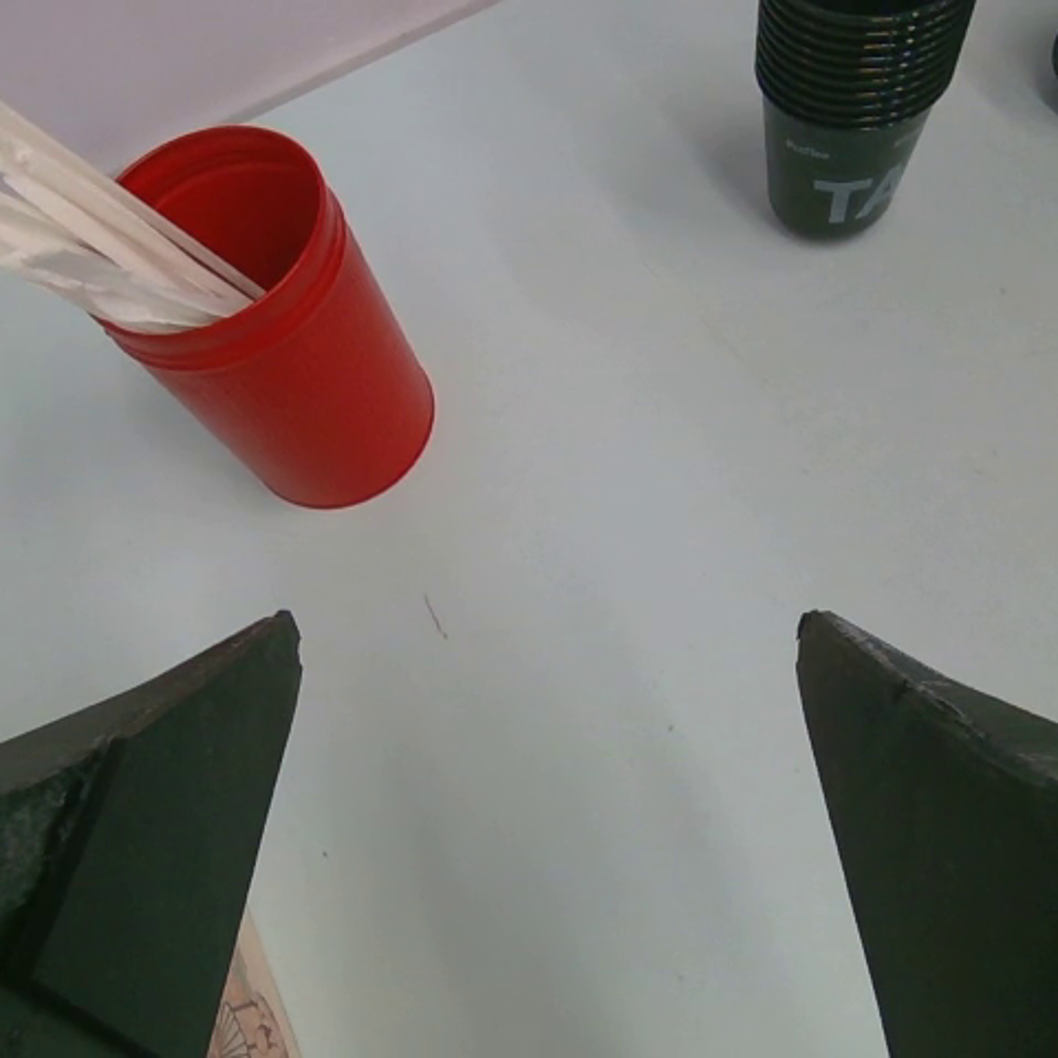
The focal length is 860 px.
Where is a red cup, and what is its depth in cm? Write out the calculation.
Position in the image: (309, 380)
Endpoints: (160, 147), (343, 506)
Span in pixels = sqrt((343 - 160)^2 + (506 - 147)^2) = 403 px
Real span: about 17.9 cm
Distance from the camera = focal length * real span / span in pixels = 860 * 17.9 / 403 = 38.2 cm
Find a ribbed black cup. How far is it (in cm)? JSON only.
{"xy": [851, 71], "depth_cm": 35.5}
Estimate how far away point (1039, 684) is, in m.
0.36
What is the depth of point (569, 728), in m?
0.39
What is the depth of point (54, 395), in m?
0.51
